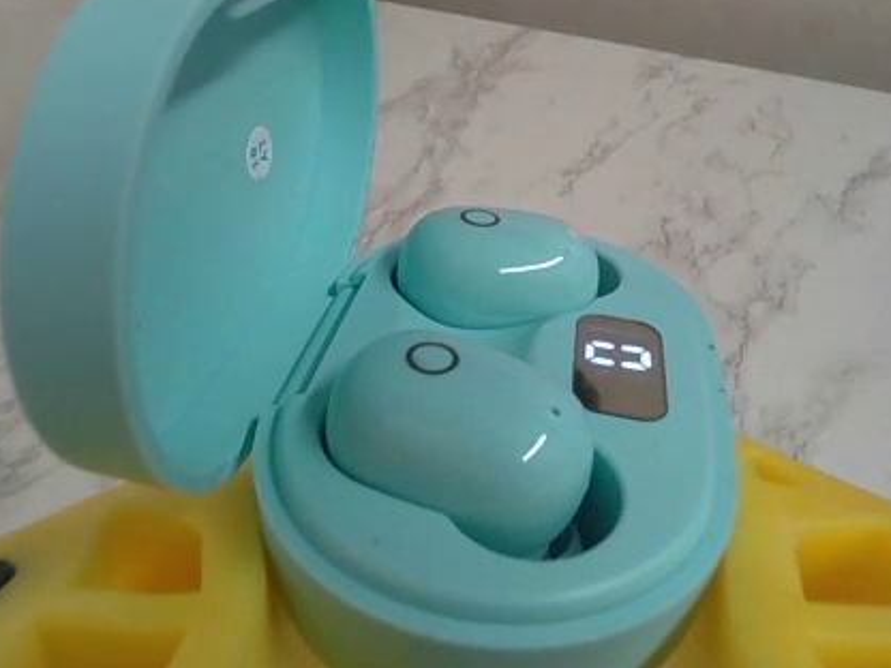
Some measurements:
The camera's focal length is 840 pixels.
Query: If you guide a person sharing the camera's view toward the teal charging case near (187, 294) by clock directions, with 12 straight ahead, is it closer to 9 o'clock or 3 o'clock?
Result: 9 o'clock
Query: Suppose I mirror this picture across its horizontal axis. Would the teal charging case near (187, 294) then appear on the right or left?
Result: left
